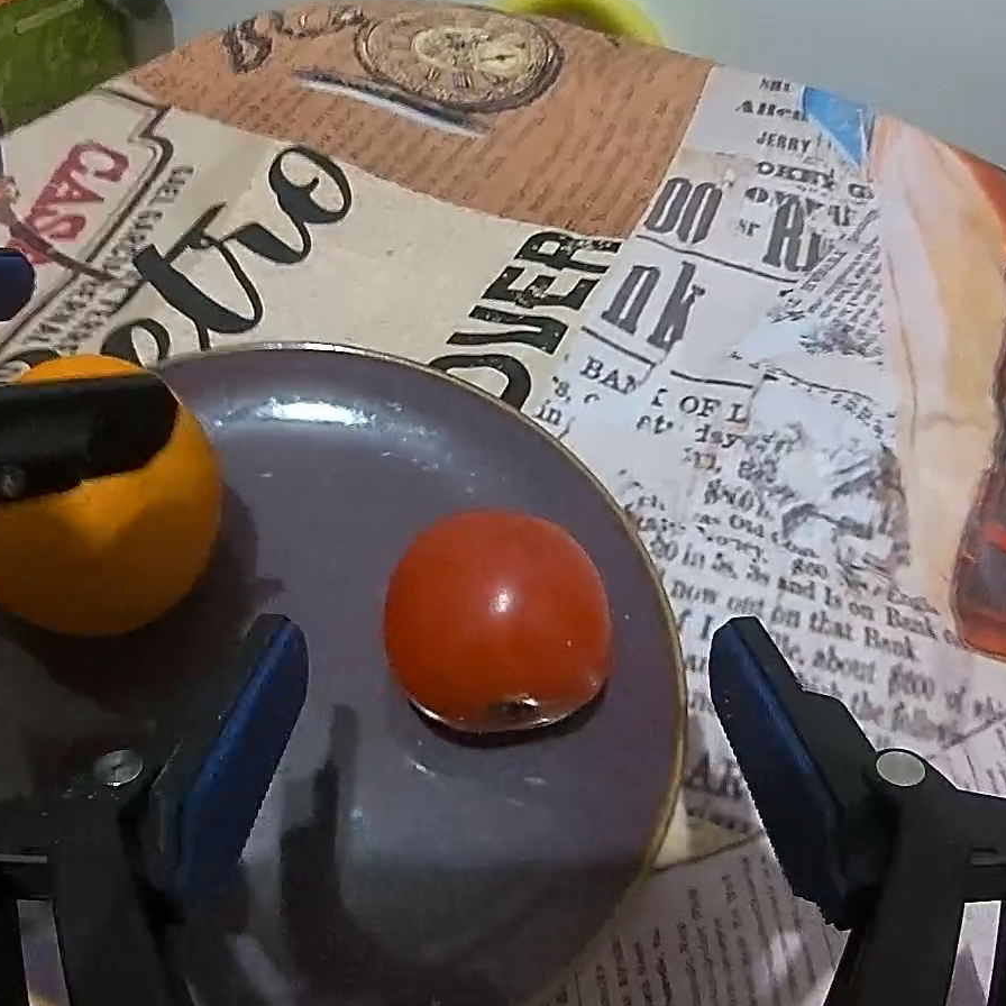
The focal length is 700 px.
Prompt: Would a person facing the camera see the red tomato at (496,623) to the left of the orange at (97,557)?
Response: yes

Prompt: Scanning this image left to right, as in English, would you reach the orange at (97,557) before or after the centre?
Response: before

